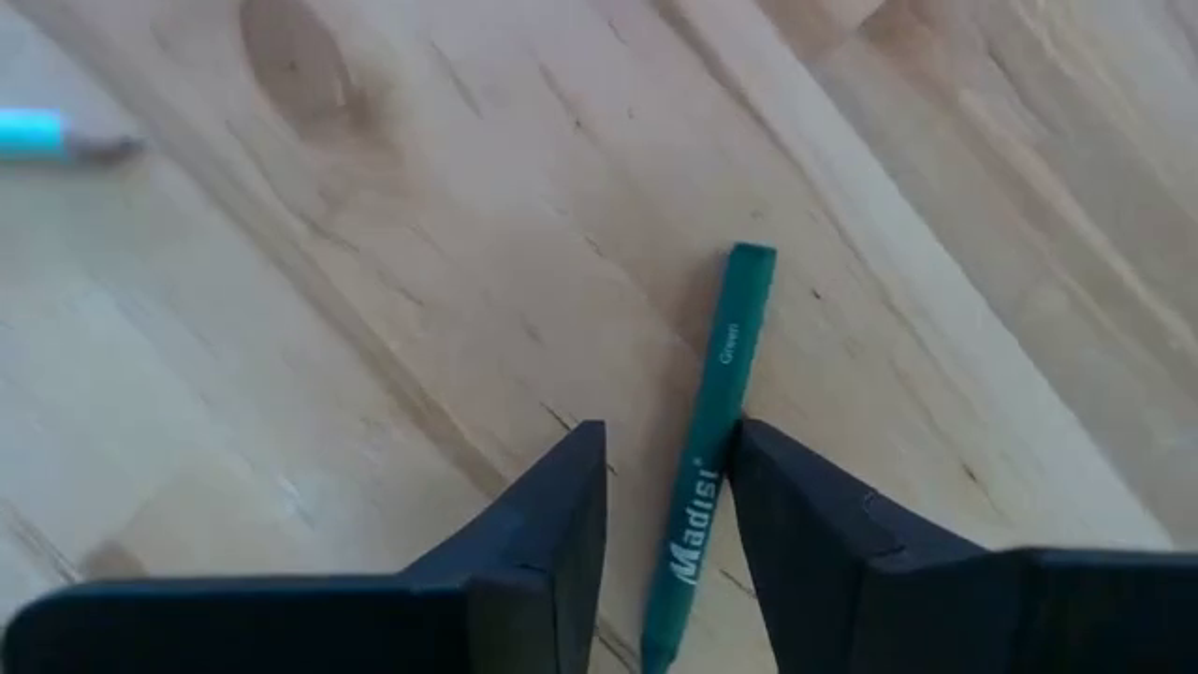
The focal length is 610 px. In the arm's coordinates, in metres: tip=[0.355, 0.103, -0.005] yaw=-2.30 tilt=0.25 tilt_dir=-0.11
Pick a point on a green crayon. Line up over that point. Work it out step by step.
Green crayon: at (712, 431)
Going straight down, the gripper lands at: (667, 442)
Gap right in the picture ≈ 0.007 m
Gap up in the picture ≈ 0.005 m
Picture right, in the arm's axes = (cos(yaw), sin(yaw)) = (cos(-2.30), sin(-2.30)) = (-0.666, -0.746)
Picture up, in the arm's axes = (-sin(yaw), cos(yaw)) = (0.746, -0.666)
Move = gap right * picture right + gap up * picture up = 0.007 * (-0.666, -0.746) + 0.005 * (0.746, -0.666) = (-0.001, -0.009) m
Goal = tip + move = (0.355, 0.103) + (-0.001, -0.009) = (0.354, 0.094) m
Distance to move = sqrt((-0.001)^2 + (-0.009)^2) = 0.009 m
Lined up before moving (within 0.02 m)? 0.009 < 0.02, so yes
